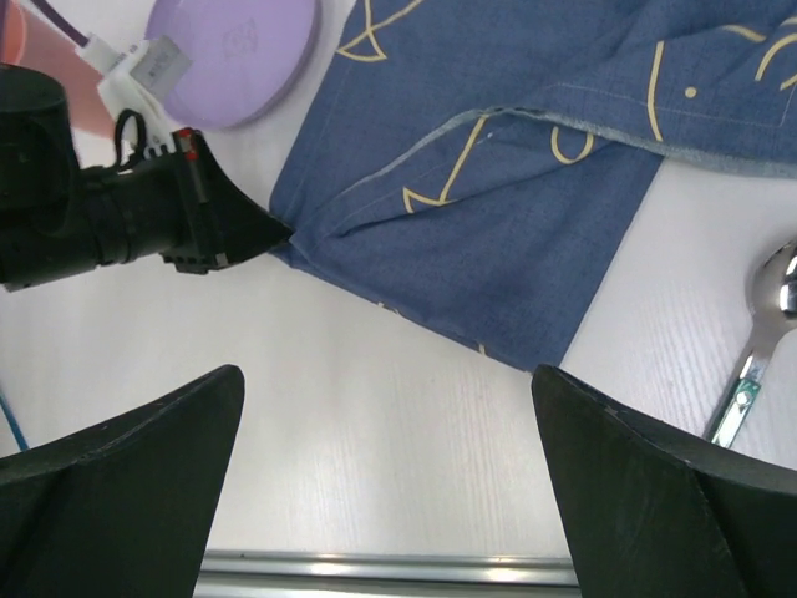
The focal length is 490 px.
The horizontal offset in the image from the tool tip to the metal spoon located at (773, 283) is 235mm to the right.
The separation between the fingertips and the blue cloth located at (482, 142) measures 276mm.
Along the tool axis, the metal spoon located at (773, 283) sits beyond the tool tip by 118mm.
